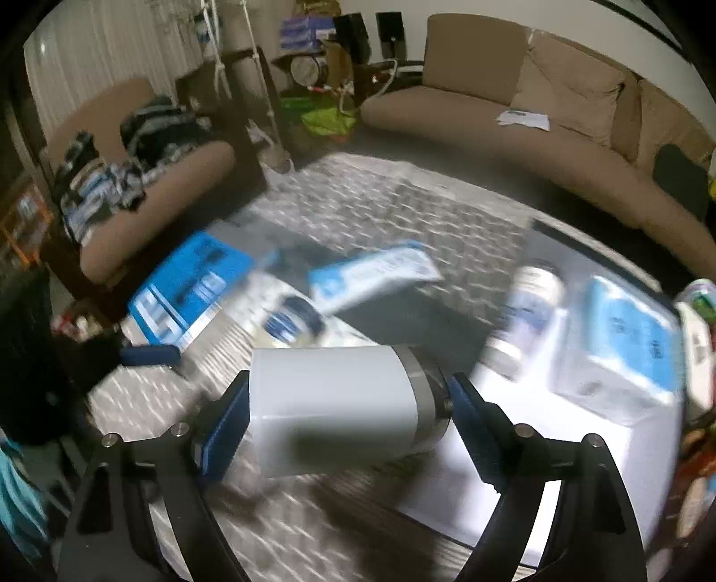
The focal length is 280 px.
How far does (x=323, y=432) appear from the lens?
0.099 m

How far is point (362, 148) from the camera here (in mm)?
1166

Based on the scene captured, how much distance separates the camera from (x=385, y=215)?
1.588 ft

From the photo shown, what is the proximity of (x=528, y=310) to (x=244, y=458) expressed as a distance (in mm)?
365

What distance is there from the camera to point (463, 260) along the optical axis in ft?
1.324

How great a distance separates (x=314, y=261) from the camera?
0.433m

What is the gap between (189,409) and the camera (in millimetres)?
304

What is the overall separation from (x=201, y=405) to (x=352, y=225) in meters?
0.378

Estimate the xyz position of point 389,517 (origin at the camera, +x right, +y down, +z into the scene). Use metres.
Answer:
(0.038, 0.228, 0.214)

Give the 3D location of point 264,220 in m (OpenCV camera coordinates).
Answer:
(-0.175, -0.152, 0.519)

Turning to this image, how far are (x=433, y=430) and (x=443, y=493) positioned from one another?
195mm

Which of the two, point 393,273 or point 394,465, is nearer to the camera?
point 394,465

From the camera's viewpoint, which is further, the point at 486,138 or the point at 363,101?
the point at 363,101

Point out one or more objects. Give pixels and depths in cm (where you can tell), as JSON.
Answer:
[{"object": "container", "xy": [620, 343]}, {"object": "patterned bench", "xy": [358, 206], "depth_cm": 50.9}, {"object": "brown sofa", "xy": [515, 103], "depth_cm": 90.6}, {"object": "bottle", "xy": [528, 314], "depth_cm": 25.7}, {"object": "blue carton", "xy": [193, 278], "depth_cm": 35.5}, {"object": "jar", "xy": [291, 323], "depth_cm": 32.1}]

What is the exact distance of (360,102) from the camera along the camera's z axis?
1056mm

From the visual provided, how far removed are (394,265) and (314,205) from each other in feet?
0.808

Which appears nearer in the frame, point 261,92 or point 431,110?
point 431,110

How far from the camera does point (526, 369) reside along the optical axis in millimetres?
288
